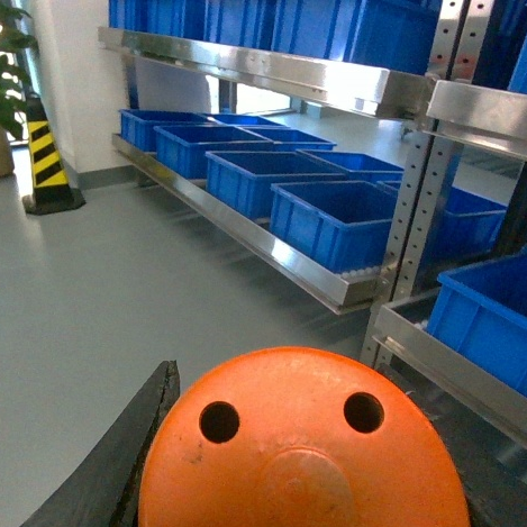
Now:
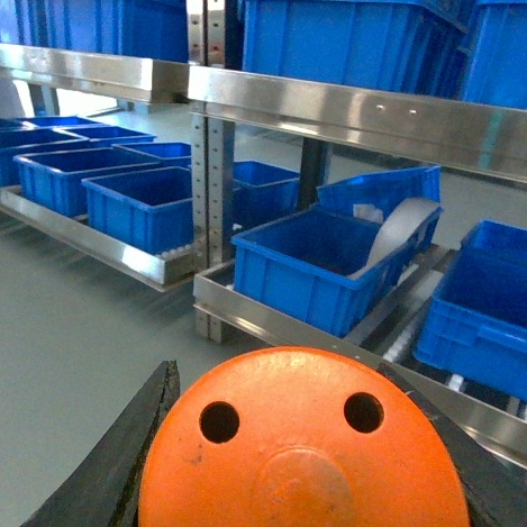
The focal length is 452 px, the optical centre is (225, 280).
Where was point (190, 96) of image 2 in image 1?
[427, 113]
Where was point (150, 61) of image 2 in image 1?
[386, 71]
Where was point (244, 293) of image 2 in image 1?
[439, 338]
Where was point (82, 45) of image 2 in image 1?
[308, 49]
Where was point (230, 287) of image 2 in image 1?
[420, 326]
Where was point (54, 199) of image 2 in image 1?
[238, 198]
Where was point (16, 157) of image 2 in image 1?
[207, 153]
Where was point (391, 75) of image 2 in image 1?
out of view
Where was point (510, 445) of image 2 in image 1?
out of view
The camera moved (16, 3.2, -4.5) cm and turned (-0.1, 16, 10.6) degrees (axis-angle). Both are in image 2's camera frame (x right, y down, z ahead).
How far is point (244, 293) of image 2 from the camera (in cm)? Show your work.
Same point in image 1: (439, 338)
Lens distortion: small
Without the rotation = (439, 338) rotated by (0.1, -16, -10.6) degrees = (306, 306)
Parallax in x = 306 − 244 = 62 px
Pixels from centre = 306 − 225 = 81 px
Depth = (focal length × move right − pixels from centre × move ahead) ÷ parallax = (452 × 16 − 81 × (-4.5)) ÷ 62 = (7232 − (-364.5)) ÷ 62 = 7596.5 ÷ 62 = 122.5 cm
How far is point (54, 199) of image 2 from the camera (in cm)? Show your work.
Same point in image 1: (238, 198)
Lens distortion: small
Without the rotation = (238, 198) rotated by (0.1, -16, -10.6) degrees = (94, 205)
Parallax in x = 94 − 54 = 40 px
Pixels from centre = 94 − 225 = -131 px
Depth = (focal length × move right − pixels from centre × move ahead) ÷ parallax = (452 × 16 − (-131) × (-4.5)) ÷ 40 = (7232 − 589.5) ÷ 40 = 6642.5 ÷ 40 = 166.1 cm
